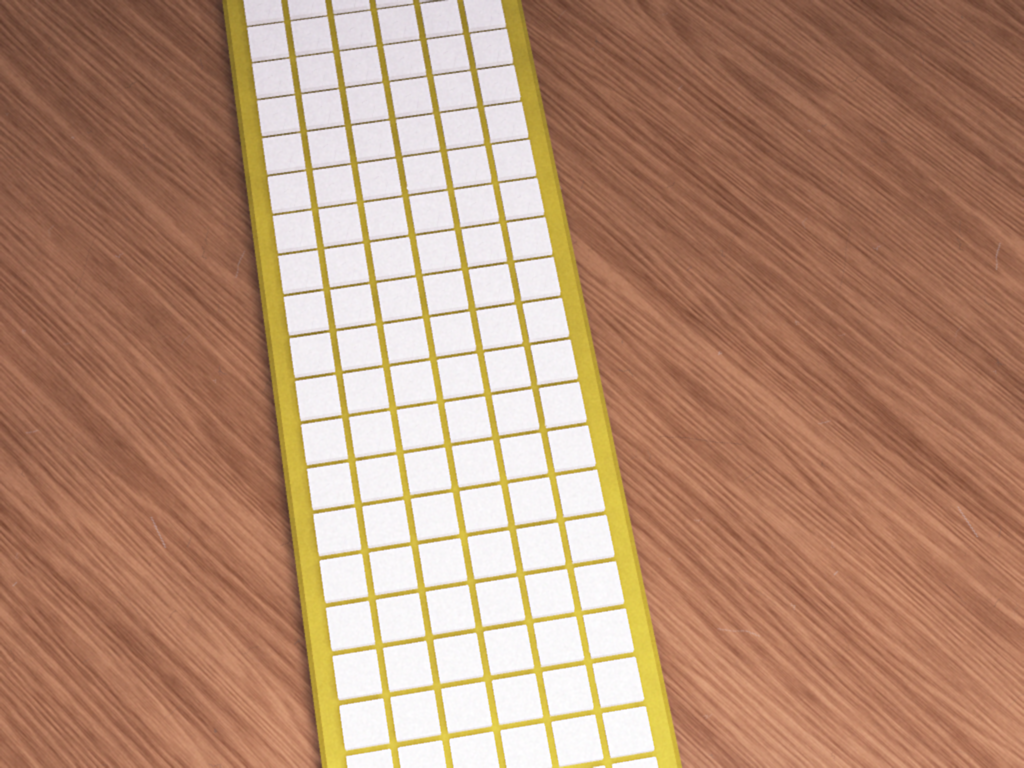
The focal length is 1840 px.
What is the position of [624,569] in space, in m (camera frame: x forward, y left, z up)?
(0.705, -0.043, -0.071)

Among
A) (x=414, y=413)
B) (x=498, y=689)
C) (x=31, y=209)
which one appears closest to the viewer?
(x=498, y=689)

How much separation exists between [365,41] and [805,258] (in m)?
0.211

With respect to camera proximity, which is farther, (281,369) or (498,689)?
(281,369)

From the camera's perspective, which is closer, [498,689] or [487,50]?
[498,689]

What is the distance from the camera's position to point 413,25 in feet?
2.633

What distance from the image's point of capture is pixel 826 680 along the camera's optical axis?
0.702 m

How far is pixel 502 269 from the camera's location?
754 mm

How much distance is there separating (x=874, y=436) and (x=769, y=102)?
162 millimetres

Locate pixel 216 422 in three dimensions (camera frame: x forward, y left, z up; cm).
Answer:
(74.3, 11.9, -1.6)

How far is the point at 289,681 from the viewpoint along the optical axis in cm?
70.0

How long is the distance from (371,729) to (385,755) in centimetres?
1.1

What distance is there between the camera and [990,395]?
0.752m

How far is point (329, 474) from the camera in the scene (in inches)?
28.21

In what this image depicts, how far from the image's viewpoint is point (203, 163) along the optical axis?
793 mm

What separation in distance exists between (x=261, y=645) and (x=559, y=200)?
22.1 cm

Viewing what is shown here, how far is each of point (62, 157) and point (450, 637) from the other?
27.7 centimetres

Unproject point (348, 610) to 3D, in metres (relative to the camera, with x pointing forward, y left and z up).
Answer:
(0.694, 0.062, -0.085)

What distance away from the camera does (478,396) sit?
734mm

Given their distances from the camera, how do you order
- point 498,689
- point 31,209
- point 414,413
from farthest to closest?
point 31,209 > point 414,413 > point 498,689

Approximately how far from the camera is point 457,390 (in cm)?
73.2

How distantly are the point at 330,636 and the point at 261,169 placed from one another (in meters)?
0.207

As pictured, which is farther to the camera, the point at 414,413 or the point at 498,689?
the point at 414,413
